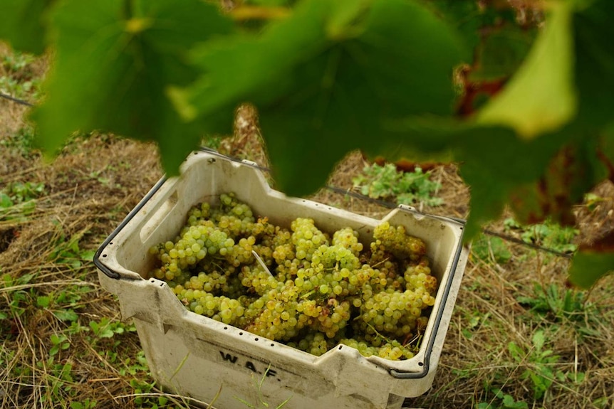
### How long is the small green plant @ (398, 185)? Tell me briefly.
0.22 meters.

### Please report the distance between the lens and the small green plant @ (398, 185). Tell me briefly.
It's 2.31 meters away.

